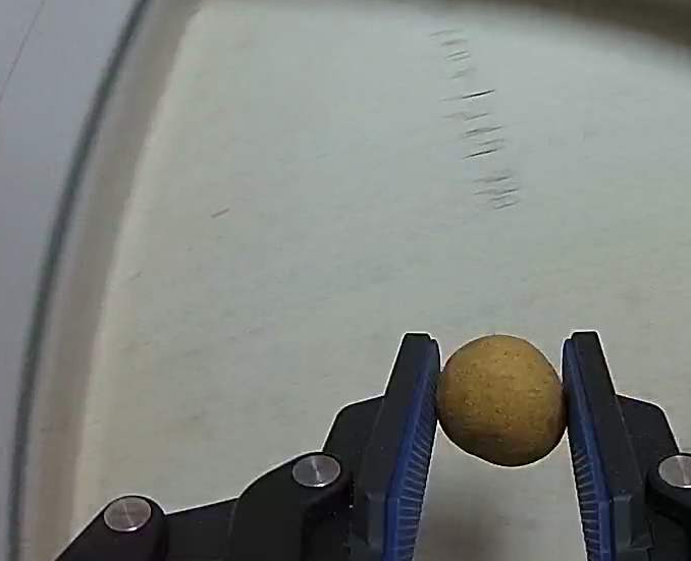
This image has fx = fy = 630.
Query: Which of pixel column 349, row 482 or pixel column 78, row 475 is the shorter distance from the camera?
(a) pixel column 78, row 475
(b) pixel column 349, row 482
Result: b
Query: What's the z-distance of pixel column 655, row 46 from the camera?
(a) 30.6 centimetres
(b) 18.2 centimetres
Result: b
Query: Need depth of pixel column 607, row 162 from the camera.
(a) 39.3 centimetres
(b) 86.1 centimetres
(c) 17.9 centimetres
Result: c
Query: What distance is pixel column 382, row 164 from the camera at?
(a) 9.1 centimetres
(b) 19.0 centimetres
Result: b
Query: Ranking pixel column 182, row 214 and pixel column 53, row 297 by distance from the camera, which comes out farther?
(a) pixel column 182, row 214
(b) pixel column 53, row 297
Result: a
